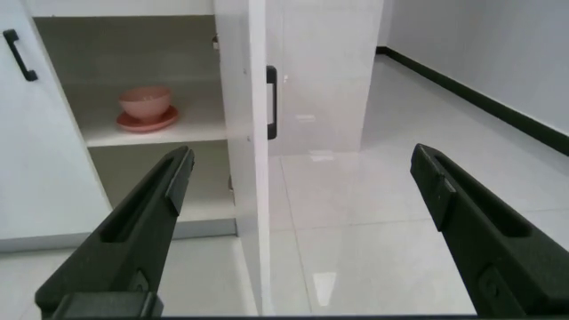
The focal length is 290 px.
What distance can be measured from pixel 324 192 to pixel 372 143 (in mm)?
437

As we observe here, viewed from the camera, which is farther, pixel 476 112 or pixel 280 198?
pixel 476 112

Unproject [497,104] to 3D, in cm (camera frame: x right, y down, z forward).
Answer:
(122.5, -33.0, 167.0)

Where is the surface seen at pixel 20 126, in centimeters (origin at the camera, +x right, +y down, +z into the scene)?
(-61.3, -8.2, 67.8)

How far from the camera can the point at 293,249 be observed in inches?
36.56

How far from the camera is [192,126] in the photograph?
78.8 centimetres

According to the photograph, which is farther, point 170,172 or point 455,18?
point 455,18

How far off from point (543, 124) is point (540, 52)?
354 millimetres

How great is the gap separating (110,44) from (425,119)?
150.9 centimetres

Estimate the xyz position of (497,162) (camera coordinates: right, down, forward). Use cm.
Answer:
(95.6, 0.2, 130.5)

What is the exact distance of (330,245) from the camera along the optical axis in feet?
3.077

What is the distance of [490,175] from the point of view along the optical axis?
1.231m

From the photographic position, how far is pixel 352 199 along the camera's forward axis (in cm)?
110.7

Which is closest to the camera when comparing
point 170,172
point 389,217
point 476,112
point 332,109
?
point 170,172

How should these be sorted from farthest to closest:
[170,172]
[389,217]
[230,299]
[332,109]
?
[332,109] → [389,217] → [230,299] → [170,172]

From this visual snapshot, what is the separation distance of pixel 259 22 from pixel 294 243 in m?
0.778

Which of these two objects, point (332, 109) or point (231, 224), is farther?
point (332, 109)

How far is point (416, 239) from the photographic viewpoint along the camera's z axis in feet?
3.143

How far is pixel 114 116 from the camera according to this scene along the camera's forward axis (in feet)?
2.746

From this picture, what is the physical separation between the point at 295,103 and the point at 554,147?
49.67 inches

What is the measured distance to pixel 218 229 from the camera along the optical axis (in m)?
0.961

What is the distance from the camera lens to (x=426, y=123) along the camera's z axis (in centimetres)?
157.8

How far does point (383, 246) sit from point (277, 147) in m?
0.664
